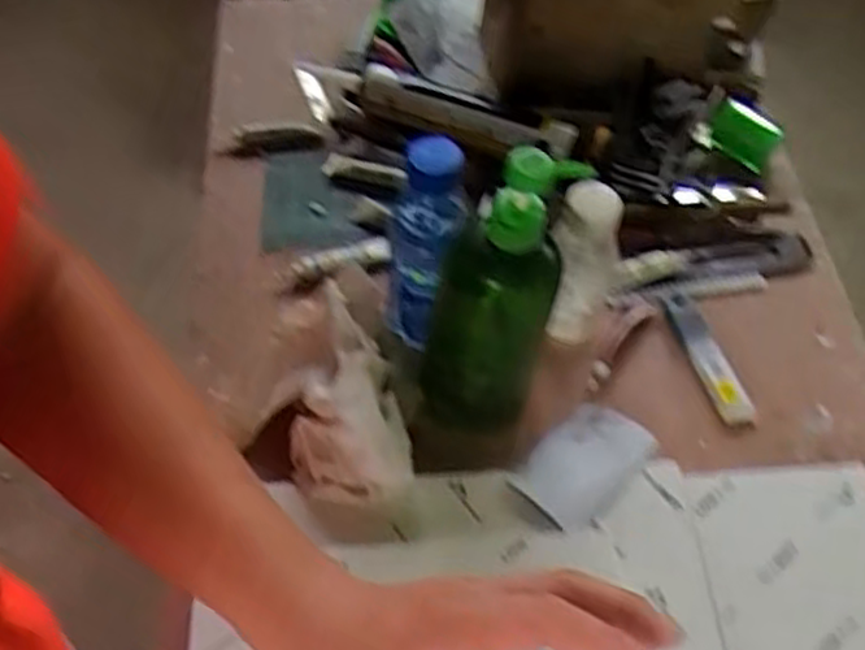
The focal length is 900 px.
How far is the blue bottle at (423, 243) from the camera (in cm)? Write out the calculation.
Edges: (447, 137), (401, 338)
Actual span: about 16.2 cm
Apparent span = sqrt((447 - 401)^2 + (338 - 137)^2) = 206 px
Distance from the camera = focal length * actual span / apparent span = 900 * 16.2 / 206 = 70.8 cm
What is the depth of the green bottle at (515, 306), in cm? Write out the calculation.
Edges: (539, 148), (454, 427)
Actual span: about 20.9 cm
Apparent span = sqrt((539 - 454)^2 + (427 - 148)^2) = 292 px
Distance from the camera = focal length * actual span / apparent span = 900 * 20.9 / 292 = 64.4 cm
